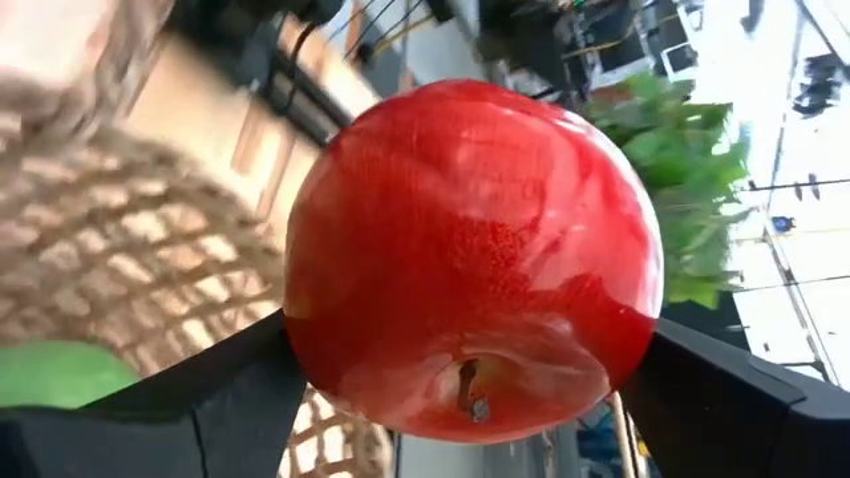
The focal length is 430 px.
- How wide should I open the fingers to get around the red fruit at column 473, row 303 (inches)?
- Just about 2.8 in.
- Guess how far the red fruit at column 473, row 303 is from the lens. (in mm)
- I'd say 70 mm.
